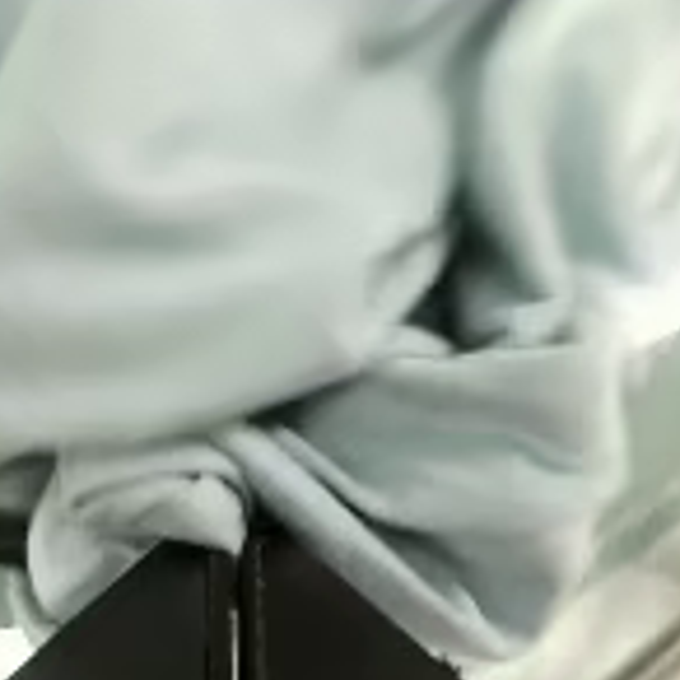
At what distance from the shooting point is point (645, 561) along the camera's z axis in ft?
1.528

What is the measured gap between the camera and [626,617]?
462mm

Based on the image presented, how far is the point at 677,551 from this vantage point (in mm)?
484

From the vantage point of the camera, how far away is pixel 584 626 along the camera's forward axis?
43.9 centimetres

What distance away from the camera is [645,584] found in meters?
0.469

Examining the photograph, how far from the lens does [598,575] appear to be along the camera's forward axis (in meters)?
0.440

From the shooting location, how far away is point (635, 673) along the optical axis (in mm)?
476

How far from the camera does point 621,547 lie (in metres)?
0.449
